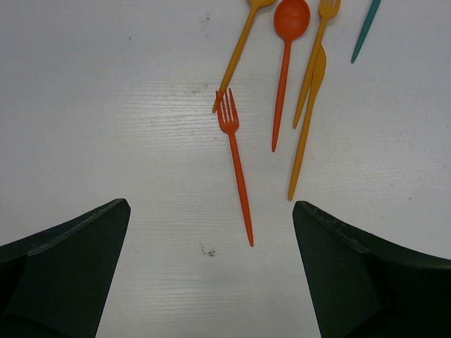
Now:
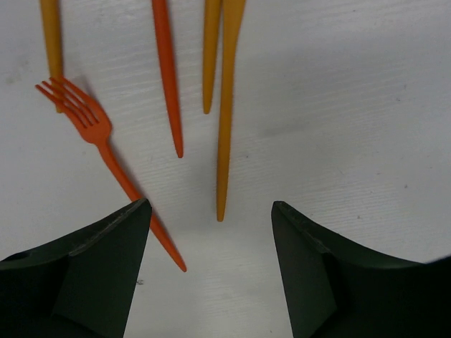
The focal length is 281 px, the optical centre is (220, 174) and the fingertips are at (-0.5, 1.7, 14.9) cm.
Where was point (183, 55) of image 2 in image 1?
[289, 94]
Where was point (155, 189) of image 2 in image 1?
[252, 170]
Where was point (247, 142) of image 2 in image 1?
[314, 150]
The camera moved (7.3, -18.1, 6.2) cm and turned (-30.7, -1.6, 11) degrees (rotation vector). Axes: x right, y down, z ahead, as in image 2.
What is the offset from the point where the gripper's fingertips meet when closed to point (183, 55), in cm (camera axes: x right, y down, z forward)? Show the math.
In image 1: (289, 94)
Lens distortion: small
Corrected for the turn = (289, 94) rotated by (30.7, 1.6, -11) degrees = (286, -145)
Disparity in y = -145 - 55 = -200 px
Pixels from centre = -145 - 174 = -319 px
Depth = (focal length × move down - pixels from centre × move ahead) / disparity = (281 × (-18.1) - (-319) × 6.2) / (-200) = (-5086.1 - (-1977.8)) / (-200) = -3108.3 / (-200) = 15.5 cm
Right of the camera = (x - centre x) × depth / focal length = (183 - 220) × 15.5 / 281 = -2.0 cm
Down from the camera = (y - centre y) × depth / focal length = (55 - 174) × 15.5 / 281 = -6.6 cm
From the fingertips = (right, down, depth) - fingertips = (-2.0, -6.6, 15.5) - (-0.5, 1.7, 14.9) = (-1.5, -8.3, 0.6) cm
Is that point where the fingertips would close? no
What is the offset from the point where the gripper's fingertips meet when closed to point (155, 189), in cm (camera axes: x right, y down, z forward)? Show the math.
In image 1: (252, 170)
Lens distortion: small
Corrected for the turn = (252, 170) rotated by (30.7, 1.6, -11) degrees = (248, -6)
Disparity in y = -6 - 189 = -195 px
Pixels from centre = -6 - 174 = -180 px
Depth = (focal length × move down - pixels from centre × move ahead) / disparity = (281 × (-18.1) - (-180) × 6.2) / (-195) = (-5086.1 - (-1116)) / (-195) = -3970.1 / (-195) = 20.4 cm
Right of the camera = (x - centre x) × depth / focal length = (155 - 220) × 20.4 / 281 = -4.7 cm
Down from the camera = (y - centre y) × depth / focal length = (189 - 174) × 20.4 / 281 = 1.1 cm
From the fingertips = (right, down, depth) - fingertips = (-4.7, 1.1, 20.4) - (-0.5, 1.7, 14.9) = (-4.2, -0.6, 5.5) cm
Is that point where the fingertips would close? no
